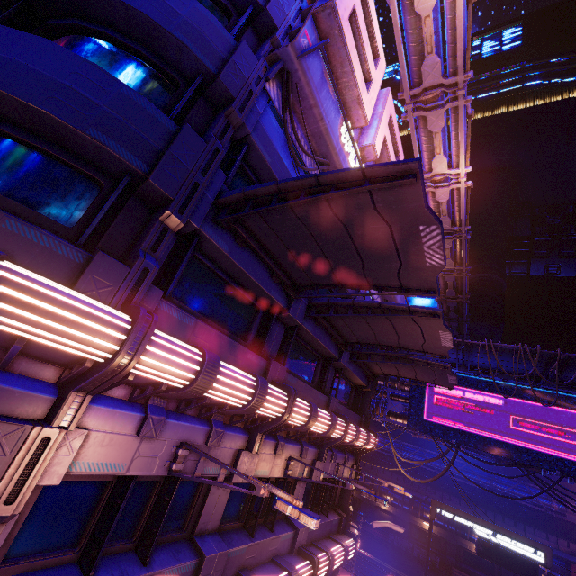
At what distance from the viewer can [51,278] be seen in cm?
409

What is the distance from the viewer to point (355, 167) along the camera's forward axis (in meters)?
4.70

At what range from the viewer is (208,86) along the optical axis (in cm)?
640

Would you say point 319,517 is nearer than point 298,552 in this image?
Yes

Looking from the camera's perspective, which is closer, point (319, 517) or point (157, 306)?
point (319, 517)

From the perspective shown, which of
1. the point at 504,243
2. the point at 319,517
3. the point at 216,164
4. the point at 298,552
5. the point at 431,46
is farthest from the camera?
the point at 504,243

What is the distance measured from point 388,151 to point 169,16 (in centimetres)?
866

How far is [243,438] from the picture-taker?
7688 millimetres

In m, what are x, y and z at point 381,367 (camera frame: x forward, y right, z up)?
(15.21, 4.92, -4.21)

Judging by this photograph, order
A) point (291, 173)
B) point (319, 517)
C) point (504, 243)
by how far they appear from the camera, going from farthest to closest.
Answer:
point (504, 243) → point (291, 173) → point (319, 517)

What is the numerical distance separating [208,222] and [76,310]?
3.30 metres

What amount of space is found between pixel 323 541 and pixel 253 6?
18.8 m

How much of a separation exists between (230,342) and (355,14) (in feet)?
32.1

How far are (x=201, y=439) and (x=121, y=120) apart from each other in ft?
21.4

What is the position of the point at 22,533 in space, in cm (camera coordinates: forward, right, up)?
(451, -416, -384)

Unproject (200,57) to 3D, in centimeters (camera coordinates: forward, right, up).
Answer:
(605, -184, 485)

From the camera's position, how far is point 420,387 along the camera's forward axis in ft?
66.4

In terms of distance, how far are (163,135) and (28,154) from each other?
2.19m

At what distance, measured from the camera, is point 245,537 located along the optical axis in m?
8.31

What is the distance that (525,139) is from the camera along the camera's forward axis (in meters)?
59.3

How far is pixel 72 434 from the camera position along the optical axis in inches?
168

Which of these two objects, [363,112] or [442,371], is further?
[442,371]

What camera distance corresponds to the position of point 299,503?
449 centimetres
